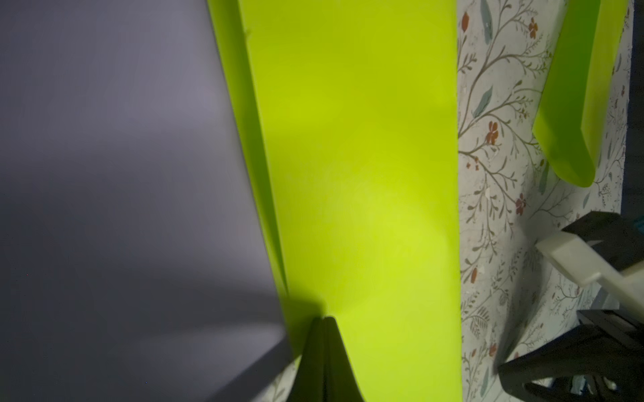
Q1. Need depth of the surface at 431,50 from the camera.
A1. About 11.3 centimeters.

Q2. From where the camera stands, is the surface at 151,117 or the surface at 286,210 closer?
A2. The surface at 151,117 is nearer the lens.

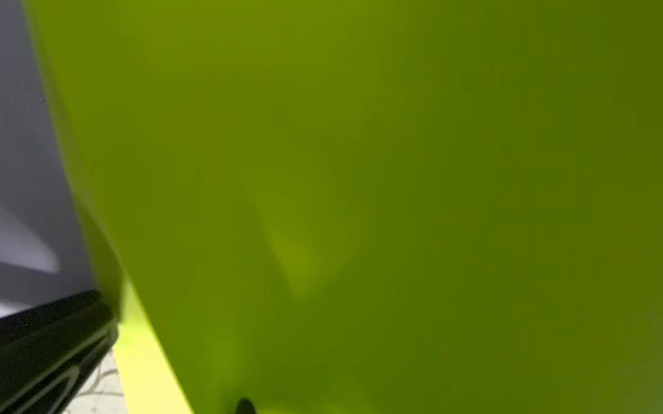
Q3. Need depth of the surface at 10,66 from the camera.
A3. About 6.5 centimeters.

Q4. From where the camera stands, is the surface at 213,396 or the surface at 34,5 closer?
A4. The surface at 34,5 is nearer the lens.

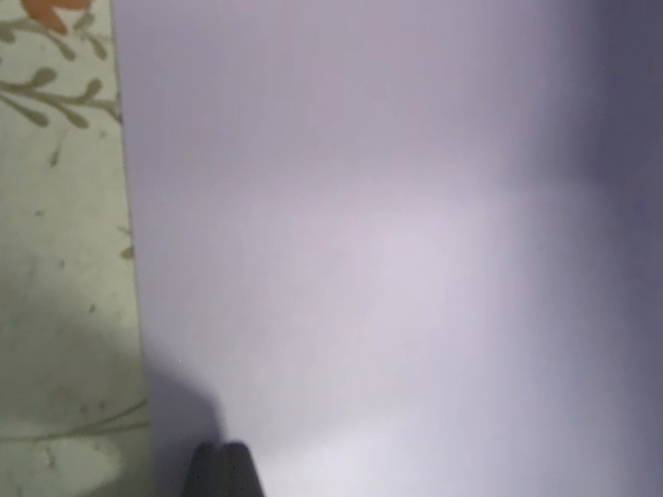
Q5. Need depth of the surface at 517,269 from the camera.
A5. About 11.4 centimeters.

